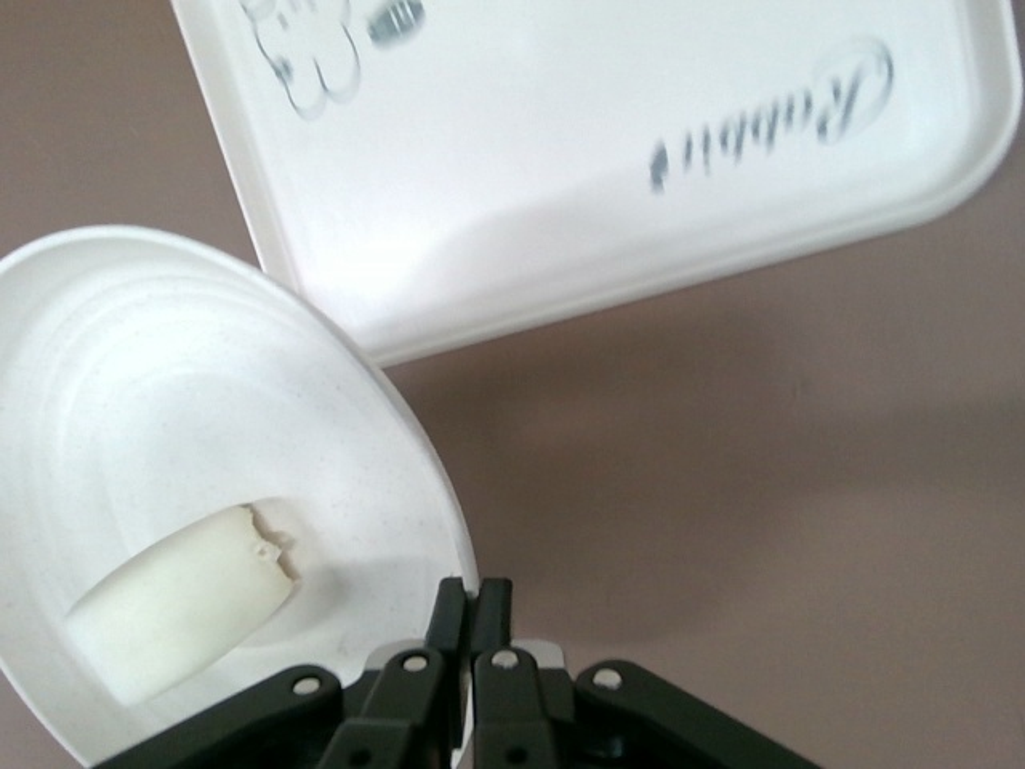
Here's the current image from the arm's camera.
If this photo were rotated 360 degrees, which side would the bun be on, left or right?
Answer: left
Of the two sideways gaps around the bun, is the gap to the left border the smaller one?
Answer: yes
